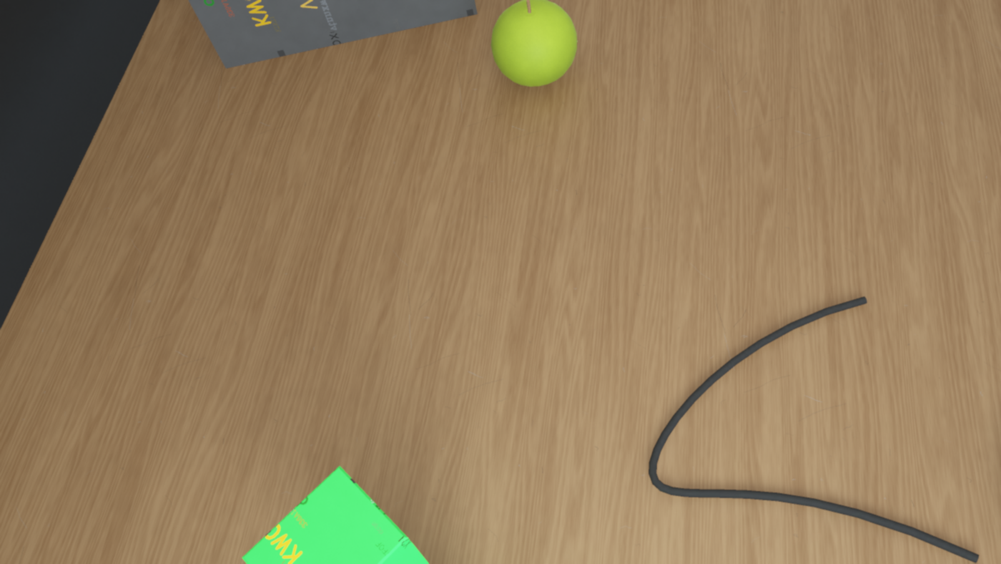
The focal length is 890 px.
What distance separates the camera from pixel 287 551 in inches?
12.49

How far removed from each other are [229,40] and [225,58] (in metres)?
0.02

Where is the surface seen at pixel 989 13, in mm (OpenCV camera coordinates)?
(360, -198, 653)

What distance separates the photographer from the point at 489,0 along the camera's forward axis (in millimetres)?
736

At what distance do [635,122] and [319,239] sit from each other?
9.53 inches

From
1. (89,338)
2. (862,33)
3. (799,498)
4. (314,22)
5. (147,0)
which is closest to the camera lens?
(799,498)

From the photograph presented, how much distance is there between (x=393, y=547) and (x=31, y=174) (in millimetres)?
611

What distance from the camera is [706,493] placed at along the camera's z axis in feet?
1.61

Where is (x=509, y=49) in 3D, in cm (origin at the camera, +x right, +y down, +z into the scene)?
(0.6, -16.7, 63.7)

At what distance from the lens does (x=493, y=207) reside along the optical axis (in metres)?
0.62

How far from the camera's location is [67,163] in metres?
0.81

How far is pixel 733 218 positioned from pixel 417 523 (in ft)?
0.93

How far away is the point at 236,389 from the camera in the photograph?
574 millimetres

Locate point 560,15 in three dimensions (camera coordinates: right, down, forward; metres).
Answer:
(0.043, -0.192, 0.639)

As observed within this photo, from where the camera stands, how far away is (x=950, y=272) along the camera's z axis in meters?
0.55

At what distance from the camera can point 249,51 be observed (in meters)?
0.72

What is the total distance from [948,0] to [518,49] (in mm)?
328

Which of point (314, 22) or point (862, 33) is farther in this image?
point (314, 22)

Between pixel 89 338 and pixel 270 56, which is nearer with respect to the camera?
pixel 89 338

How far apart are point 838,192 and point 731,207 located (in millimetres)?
70

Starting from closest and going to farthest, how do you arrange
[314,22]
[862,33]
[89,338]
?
[89,338] < [862,33] < [314,22]

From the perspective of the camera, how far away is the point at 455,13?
0.72 m
